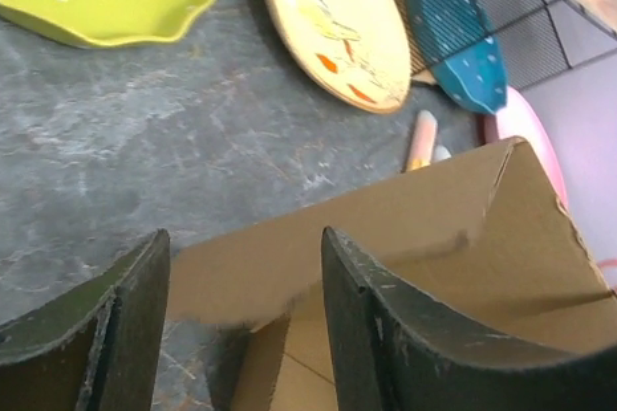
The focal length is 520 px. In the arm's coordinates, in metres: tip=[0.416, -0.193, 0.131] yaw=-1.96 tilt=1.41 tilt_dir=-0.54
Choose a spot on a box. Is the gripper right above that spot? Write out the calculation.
Box: at (512, 284)
Spot straight below the gripper: (69, 310)
Offset right in the picture ≈ 0.102 m
Offset up in the picture ≈ -0.001 m
Picture right, in the arm's axes = (cos(yaw), sin(yaw)) = (cos(-1.96), sin(-1.96)) = (-0.379, -0.925)
Picture up, in the arm's axes = (-sin(yaw), cos(yaw)) = (0.925, -0.379)
Move = offset right × picture right + offset up × picture up = 0.102 × (-0.379, -0.925) + (-0.001) × (0.925, -0.379) = (-0.040, -0.094) m
Target = tip + move = (0.416, -0.193) + (-0.040, -0.094) = (0.376, -0.287) m
Distance to move = √((-0.040)² + (-0.094)²) = 0.102 m
Lined up (within 0.02 m)? 0.102 ≥ 0.02, so no
